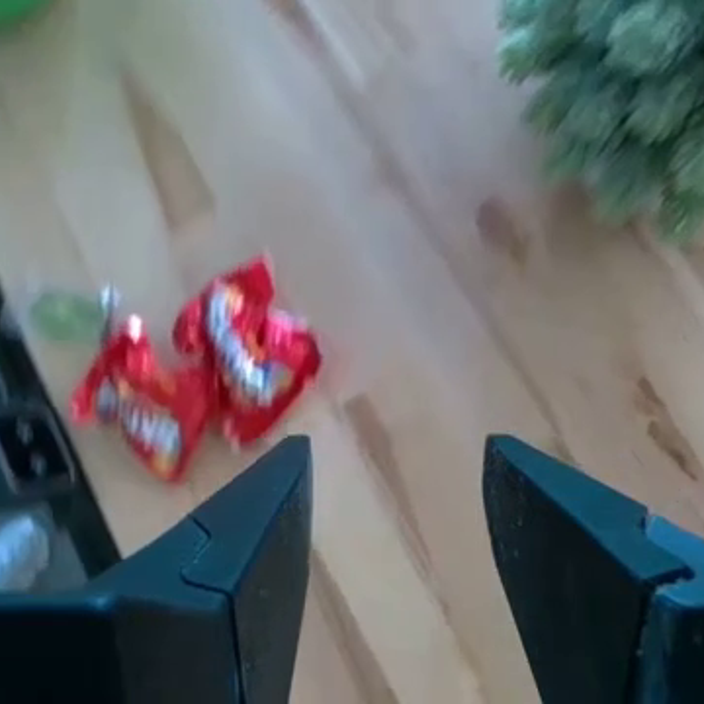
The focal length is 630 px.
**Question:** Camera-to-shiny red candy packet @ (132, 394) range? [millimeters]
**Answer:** Its depth is about 311 millimetres.

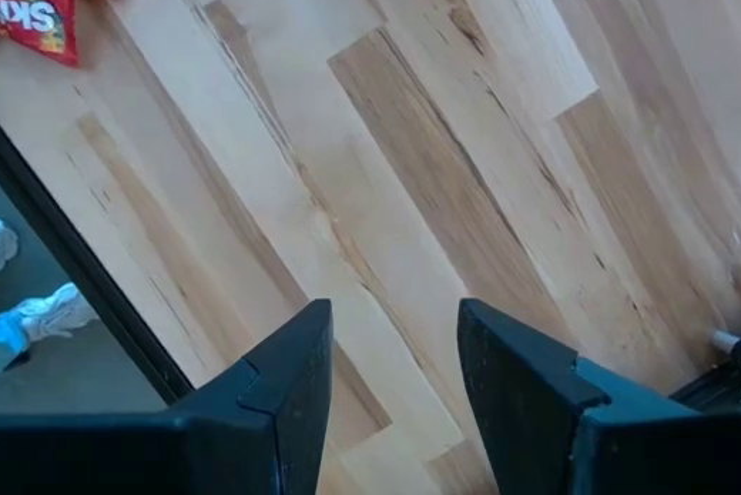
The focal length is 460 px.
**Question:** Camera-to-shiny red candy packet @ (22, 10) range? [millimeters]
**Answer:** Its depth is about 242 millimetres.

